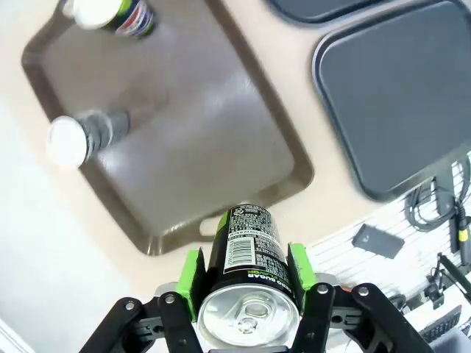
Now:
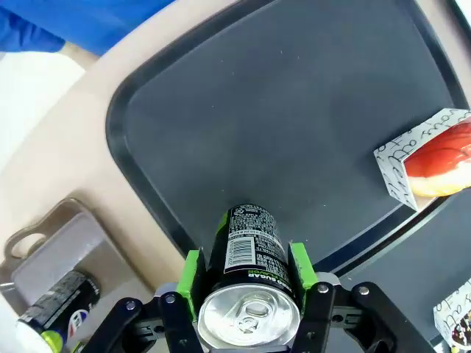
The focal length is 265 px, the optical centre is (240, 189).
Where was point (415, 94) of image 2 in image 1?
out of view
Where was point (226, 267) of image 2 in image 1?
on the gripper
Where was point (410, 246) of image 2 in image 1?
[420, 23]
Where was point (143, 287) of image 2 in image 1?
[205, 11]
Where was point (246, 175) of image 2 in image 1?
out of view
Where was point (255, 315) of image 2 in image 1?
moved
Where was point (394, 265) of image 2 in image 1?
[411, 34]
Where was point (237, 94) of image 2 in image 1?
out of view
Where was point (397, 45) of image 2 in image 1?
out of view
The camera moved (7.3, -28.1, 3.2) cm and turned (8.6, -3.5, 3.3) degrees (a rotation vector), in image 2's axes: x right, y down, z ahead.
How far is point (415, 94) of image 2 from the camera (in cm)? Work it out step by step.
In image 1: out of view, so can't triangulate
Estimated depth ≈ 21.3 cm
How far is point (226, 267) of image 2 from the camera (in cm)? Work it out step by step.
In image 1: it moves with the camera, so can't triangulate
Estimated depth ≈ 11.6 cm
